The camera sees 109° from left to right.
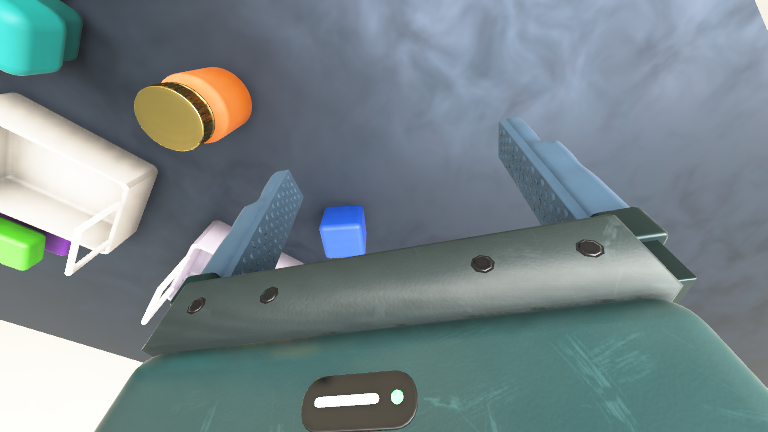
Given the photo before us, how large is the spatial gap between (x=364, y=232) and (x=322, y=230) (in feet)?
0.18

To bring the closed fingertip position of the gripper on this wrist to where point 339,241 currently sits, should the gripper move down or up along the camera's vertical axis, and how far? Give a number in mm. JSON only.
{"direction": "down", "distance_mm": 59}

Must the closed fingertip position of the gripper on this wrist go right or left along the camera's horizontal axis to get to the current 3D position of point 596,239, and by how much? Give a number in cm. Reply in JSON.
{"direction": "right", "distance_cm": 3.9}

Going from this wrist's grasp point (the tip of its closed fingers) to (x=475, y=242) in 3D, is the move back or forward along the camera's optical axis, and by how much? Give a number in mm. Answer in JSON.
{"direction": "back", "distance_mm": 86}

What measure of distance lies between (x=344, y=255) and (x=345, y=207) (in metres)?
0.06

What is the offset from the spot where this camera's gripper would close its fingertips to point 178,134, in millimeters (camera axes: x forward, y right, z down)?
(68, -165, -35)

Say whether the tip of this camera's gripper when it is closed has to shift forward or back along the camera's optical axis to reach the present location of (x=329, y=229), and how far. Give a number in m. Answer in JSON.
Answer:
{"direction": "forward", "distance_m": 0.170}

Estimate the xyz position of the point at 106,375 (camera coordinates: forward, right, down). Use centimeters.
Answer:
(76.9, -76.9, 44.2)

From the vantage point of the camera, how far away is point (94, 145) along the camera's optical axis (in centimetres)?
29.3

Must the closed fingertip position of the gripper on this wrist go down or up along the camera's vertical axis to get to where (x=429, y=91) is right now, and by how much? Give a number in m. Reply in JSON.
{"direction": "up", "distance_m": 0.100}

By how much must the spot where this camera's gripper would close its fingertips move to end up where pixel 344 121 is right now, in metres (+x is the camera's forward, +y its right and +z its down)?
(0.152, -0.047, -0.074)

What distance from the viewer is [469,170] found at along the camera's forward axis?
0.34 meters

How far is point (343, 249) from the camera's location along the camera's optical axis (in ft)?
1.10

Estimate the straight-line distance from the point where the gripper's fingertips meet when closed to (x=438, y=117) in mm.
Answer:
179

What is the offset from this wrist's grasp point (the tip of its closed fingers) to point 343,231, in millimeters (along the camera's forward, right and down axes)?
(171, -51, 47)

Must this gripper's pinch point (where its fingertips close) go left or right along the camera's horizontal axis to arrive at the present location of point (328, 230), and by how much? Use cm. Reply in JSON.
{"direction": "left", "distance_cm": 6.8}

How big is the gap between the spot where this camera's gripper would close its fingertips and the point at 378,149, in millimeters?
176

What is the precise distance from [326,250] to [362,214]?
62 mm

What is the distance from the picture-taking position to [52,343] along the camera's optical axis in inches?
29.37

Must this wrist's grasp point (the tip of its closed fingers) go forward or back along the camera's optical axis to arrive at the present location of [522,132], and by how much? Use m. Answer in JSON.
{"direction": "back", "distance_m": 0.031}
